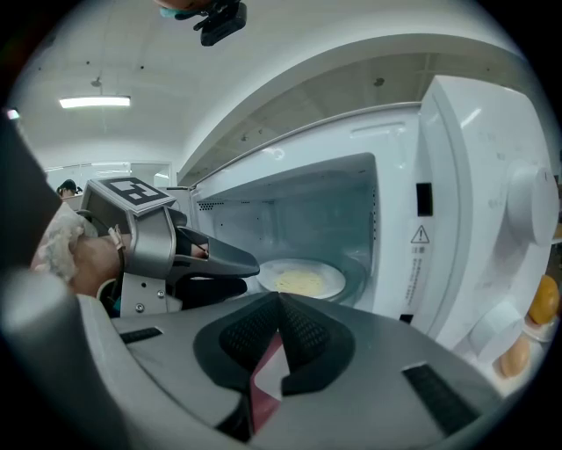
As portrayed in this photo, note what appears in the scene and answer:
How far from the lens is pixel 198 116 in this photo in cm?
170.4

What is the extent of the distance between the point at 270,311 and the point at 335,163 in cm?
12.7

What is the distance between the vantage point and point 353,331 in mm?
49

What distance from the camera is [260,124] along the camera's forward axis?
2.478 m

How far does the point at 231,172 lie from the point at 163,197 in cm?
8.5

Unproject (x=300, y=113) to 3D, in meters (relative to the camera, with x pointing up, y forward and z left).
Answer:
(2.296, 2.231, -0.442)

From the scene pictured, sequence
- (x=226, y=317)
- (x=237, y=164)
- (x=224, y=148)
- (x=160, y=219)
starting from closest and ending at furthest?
1. (x=226, y=317)
2. (x=160, y=219)
3. (x=237, y=164)
4. (x=224, y=148)

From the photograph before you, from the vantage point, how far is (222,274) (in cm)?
12.3

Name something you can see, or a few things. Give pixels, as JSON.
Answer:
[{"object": "knob", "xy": [527, 198]}, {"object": "white plate", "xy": [303, 279]}]

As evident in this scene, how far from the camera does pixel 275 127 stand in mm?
2672

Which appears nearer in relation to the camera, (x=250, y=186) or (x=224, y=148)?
(x=250, y=186)

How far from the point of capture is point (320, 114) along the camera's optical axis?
7.328ft

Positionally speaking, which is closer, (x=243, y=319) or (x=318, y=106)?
(x=243, y=319)

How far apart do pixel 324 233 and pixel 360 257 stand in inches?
4.59

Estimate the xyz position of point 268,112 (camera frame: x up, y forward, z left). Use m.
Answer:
(2.227, 2.152, 0.216)

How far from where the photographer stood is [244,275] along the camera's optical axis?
0.441 feet

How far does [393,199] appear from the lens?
7.1 cm

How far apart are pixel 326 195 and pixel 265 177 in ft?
0.831
